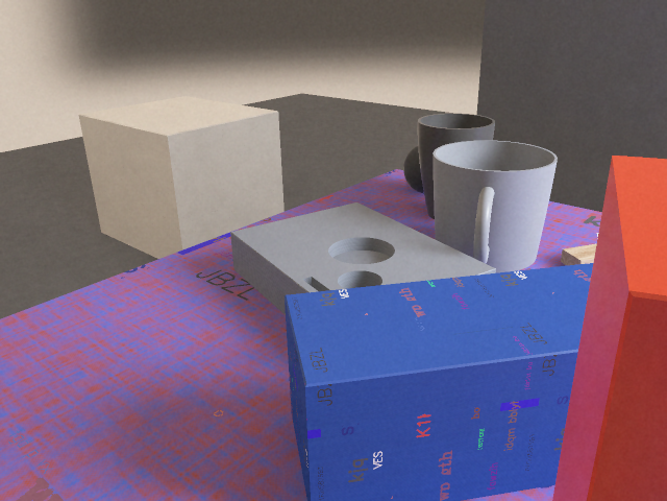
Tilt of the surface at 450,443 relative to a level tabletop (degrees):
90
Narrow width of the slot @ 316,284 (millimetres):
7
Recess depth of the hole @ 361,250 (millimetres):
11
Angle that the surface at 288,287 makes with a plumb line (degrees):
0
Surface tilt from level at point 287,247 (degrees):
0
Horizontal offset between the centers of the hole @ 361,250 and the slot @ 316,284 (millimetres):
64
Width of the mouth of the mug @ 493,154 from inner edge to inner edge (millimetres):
94
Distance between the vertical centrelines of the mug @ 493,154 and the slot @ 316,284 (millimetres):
190
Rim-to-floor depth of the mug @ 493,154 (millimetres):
83
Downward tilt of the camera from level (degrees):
24
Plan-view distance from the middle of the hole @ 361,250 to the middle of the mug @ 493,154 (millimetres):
131
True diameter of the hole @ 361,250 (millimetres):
50
